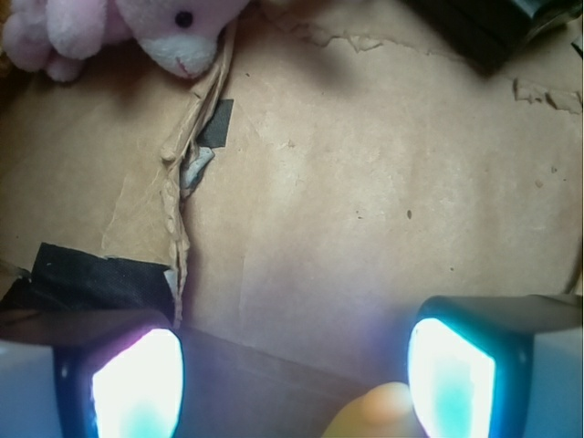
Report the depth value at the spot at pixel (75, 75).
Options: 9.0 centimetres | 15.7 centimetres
9.0 centimetres
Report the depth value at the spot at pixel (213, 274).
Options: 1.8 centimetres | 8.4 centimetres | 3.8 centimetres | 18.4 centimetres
8.4 centimetres
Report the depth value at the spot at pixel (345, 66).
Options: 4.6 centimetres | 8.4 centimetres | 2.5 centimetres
8.4 centimetres
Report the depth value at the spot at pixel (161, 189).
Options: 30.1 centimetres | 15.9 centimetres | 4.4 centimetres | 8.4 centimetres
8.4 centimetres
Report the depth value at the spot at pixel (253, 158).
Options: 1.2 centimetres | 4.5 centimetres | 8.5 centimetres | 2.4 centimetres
8.5 centimetres
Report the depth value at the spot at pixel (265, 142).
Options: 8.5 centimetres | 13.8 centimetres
8.5 centimetres
